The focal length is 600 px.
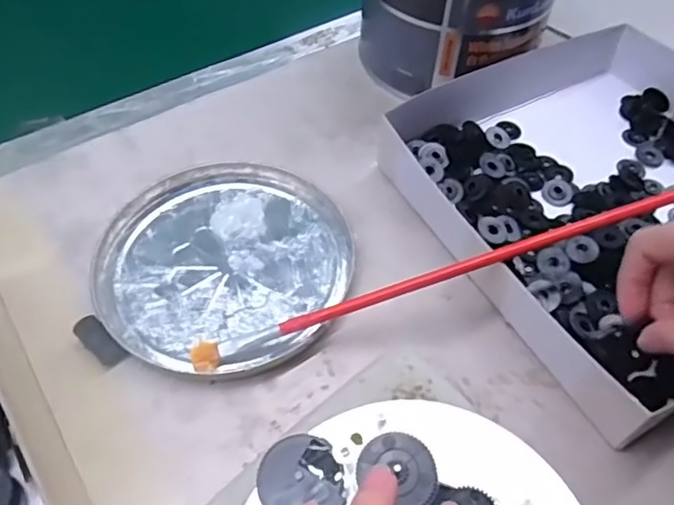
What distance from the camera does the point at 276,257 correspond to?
0.324 meters

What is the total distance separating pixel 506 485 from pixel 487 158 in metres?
0.200

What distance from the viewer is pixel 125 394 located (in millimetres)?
279

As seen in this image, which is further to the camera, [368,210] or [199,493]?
[368,210]

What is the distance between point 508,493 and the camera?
0.213 metres

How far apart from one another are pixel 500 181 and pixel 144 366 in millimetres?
219

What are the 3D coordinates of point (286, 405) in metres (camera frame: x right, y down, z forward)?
(-0.022, 0.069, 0.275)

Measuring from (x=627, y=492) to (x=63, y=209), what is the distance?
315mm

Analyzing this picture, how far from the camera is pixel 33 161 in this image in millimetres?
360

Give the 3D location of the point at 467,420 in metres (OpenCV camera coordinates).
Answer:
(0.051, 0.064, 0.231)

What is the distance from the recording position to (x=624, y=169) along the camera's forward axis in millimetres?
362

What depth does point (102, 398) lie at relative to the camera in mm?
277

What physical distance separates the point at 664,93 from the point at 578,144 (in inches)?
3.25

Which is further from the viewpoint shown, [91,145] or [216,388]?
[91,145]

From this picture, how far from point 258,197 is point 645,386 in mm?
225

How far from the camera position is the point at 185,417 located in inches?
10.72

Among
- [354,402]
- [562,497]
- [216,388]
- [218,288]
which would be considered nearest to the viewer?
[562,497]

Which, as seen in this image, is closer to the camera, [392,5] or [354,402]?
[354,402]

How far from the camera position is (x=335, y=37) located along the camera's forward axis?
0.443m

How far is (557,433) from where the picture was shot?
26.9 centimetres

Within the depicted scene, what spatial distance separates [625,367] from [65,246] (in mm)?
292

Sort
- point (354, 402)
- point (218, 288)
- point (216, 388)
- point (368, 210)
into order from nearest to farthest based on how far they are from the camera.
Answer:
1. point (354, 402)
2. point (216, 388)
3. point (218, 288)
4. point (368, 210)

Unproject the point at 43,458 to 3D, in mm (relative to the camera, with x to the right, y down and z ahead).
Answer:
(-121, 85, 260)
